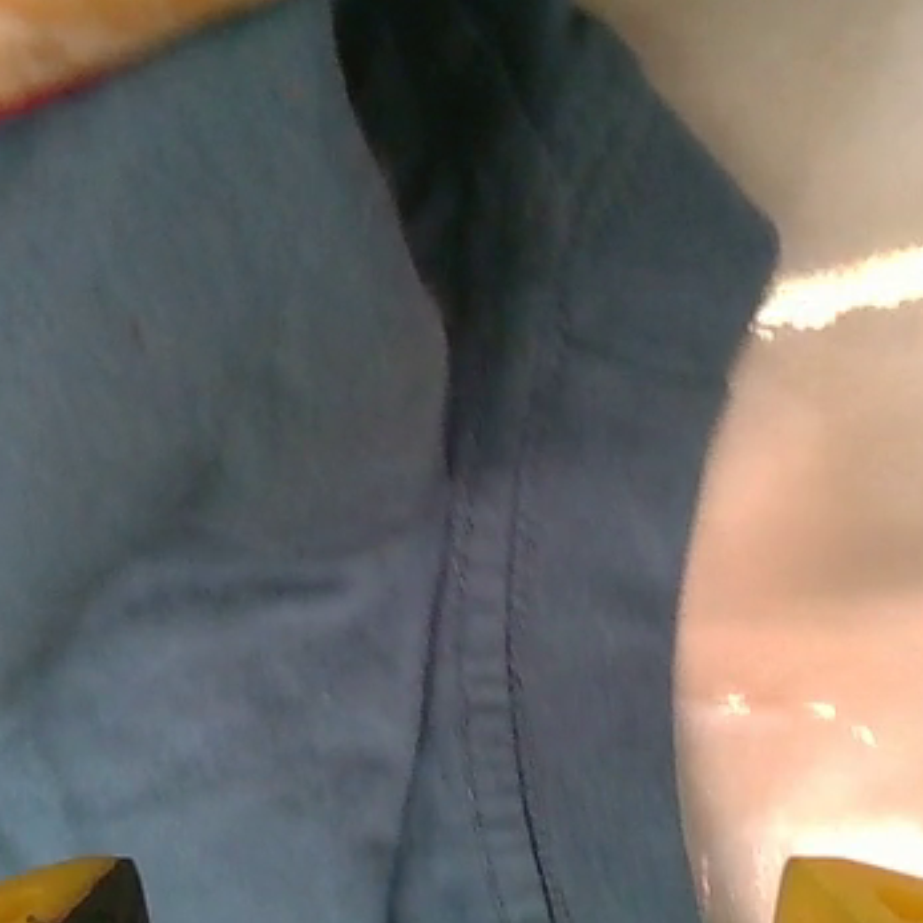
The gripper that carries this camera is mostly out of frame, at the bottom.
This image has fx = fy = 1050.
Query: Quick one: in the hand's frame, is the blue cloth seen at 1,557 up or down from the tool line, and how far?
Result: The up/down offset of the blue cloth seen at 1,557 from the tool axis, in gripper coordinates, is 2.6 cm up.
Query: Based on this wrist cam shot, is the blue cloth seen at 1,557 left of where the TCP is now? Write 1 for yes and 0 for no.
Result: 1
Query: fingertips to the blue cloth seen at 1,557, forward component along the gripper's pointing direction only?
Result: For the fingertips to be even with the blue cloth seen at 1,557, the arm must advance 1.7 cm.
